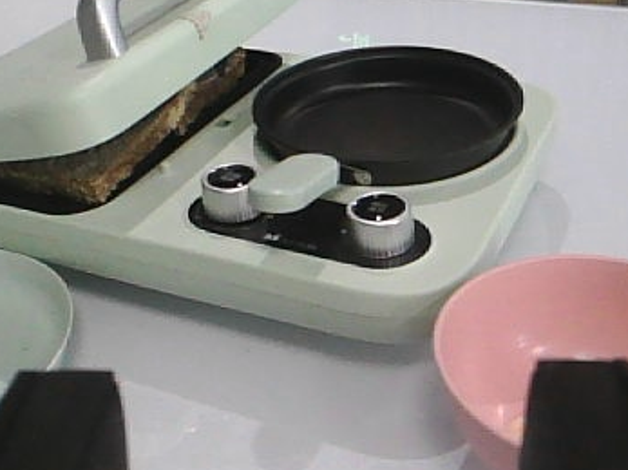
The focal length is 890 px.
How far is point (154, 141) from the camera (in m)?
0.534
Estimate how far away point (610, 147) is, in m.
0.630
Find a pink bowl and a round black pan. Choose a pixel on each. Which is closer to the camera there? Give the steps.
Pink bowl: at (531, 311), depth ≈ 41.4 cm
Round black pan: at (406, 116), depth ≈ 57.2 cm
Comparison: 41.4 < 57.2
Closer: pink bowl
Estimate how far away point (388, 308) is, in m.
0.410
